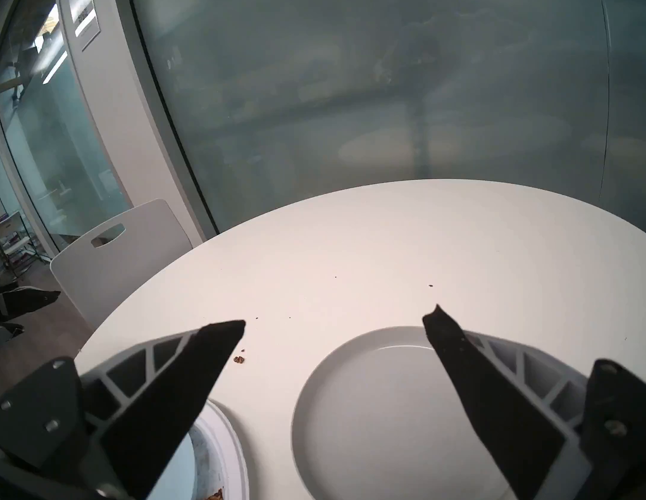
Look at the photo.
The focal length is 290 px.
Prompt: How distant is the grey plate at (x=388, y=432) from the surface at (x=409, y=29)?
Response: 0.802 m

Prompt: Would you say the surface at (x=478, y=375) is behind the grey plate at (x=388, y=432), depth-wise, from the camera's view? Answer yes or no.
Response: no

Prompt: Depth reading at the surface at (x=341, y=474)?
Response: 0.205 m

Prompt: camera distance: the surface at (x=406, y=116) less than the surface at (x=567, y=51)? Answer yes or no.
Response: no

